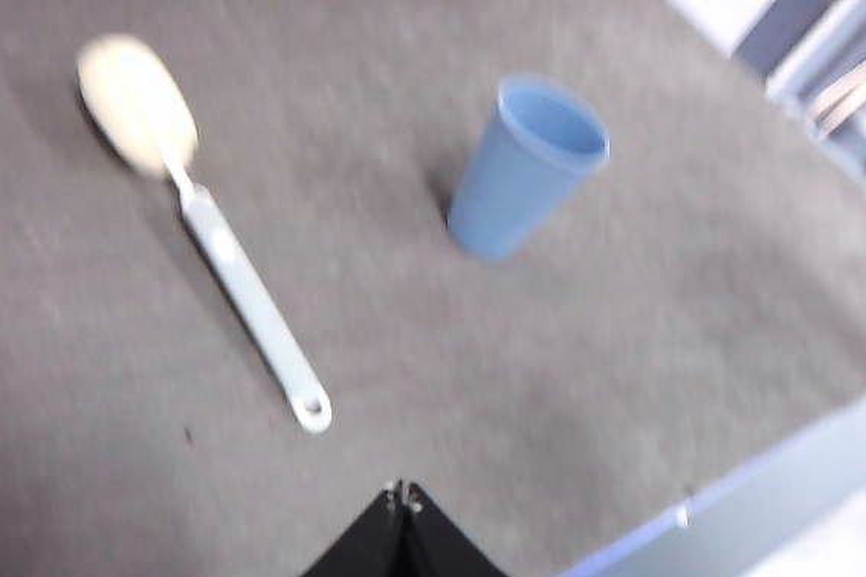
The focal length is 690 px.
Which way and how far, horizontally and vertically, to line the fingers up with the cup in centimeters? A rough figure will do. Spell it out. Eight centimetres to the right, three centimetres up
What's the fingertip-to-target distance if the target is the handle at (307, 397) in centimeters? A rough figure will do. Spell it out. Twenty-four centimetres
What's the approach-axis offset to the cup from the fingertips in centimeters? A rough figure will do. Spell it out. Thirty-five centimetres
